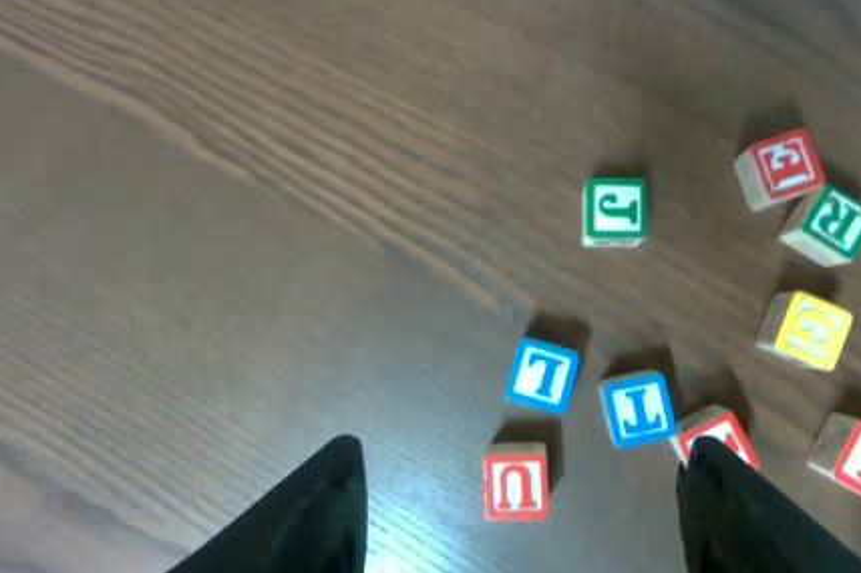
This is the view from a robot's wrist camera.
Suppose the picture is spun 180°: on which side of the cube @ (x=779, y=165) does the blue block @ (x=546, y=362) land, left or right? Right
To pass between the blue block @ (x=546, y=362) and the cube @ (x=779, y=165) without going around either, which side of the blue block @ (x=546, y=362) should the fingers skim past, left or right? Right
